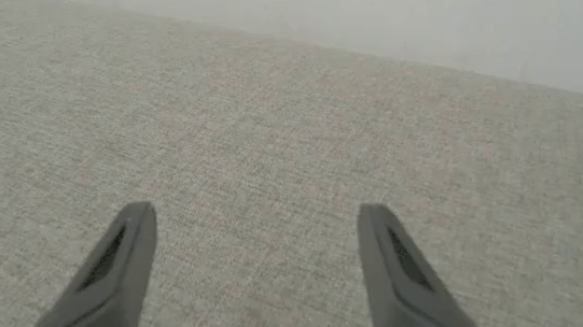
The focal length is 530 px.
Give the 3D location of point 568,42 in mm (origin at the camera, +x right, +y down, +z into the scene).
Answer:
(175, -77, 343)

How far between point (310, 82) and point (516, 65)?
0.640 feet

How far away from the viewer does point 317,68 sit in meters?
0.253

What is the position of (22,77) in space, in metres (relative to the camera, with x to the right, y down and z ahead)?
(-0.127, -0.040, 0.240)

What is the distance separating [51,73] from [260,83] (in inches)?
3.94

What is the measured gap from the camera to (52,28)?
0.955 feet

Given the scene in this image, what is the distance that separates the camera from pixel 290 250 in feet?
0.509

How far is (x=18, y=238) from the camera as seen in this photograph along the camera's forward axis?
15.6 centimetres

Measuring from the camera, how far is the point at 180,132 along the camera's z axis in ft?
0.673

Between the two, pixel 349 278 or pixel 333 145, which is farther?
pixel 333 145

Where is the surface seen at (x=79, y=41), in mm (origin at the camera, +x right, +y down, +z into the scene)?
(-115, -66, 278)

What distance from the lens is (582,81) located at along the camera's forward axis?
355 millimetres

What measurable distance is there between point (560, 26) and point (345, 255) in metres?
0.266

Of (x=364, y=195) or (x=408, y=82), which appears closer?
(x=364, y=195)

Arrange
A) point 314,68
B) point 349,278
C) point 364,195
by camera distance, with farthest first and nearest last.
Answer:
1. point 314,68
2. point 364,195
3. point 349,278

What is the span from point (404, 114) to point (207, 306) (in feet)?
0.386

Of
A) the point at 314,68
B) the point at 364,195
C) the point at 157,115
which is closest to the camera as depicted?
the point at 364,195

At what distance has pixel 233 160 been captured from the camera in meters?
0.191

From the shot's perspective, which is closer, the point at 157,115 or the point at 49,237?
the point at 49,237

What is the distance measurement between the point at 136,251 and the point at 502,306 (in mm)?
96

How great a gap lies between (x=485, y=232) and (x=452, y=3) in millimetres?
241

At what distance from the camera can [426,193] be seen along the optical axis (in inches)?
6.90

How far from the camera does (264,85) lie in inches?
9.36
